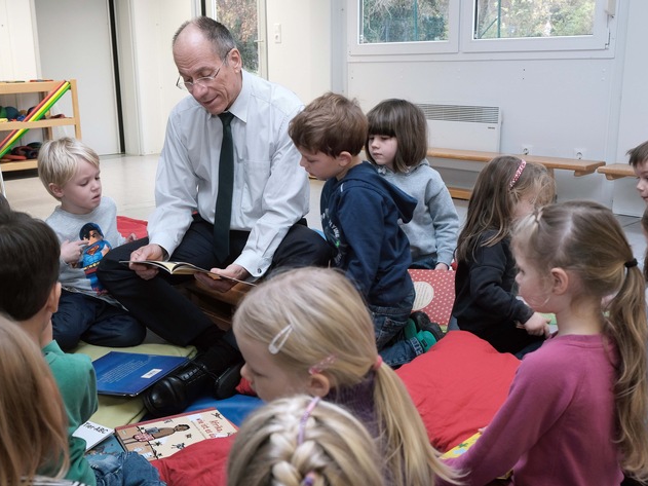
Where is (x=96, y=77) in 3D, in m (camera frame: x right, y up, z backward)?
(-2.70, 1.96, -8.15)

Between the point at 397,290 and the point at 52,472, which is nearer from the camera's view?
the point at 52,472

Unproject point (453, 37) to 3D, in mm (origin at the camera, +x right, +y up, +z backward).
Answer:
(1049, 1666, -5615)

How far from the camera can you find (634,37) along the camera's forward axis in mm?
4585

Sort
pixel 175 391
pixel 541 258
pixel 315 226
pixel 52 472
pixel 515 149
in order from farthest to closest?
pixel 515 149, pixel 315 226, pixel 175 391, pixel 541 258, pixel 52 472

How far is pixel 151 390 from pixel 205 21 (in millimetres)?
1333

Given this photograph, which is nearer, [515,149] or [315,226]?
[315,226]

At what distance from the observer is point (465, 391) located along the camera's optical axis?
6.50 feet

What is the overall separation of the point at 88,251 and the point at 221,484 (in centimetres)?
126

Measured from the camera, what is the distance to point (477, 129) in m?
5.52

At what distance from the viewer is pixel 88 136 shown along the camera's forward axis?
8285 mm

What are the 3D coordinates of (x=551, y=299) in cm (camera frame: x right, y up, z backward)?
(45, -11, -136)

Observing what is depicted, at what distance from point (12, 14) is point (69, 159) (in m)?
5.13

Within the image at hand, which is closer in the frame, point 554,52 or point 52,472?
point 52,472

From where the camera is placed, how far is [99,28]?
804 cm

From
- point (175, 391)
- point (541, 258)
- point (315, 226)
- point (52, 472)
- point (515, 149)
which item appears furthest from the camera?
point (515, 149)

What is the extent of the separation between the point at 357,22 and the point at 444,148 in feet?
4.94

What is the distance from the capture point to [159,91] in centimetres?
847

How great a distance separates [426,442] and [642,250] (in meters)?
3.19

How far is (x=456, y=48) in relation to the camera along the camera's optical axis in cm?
561

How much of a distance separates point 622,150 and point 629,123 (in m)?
0.19

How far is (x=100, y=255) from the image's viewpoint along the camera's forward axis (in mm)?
2614

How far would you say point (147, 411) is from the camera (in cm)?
213
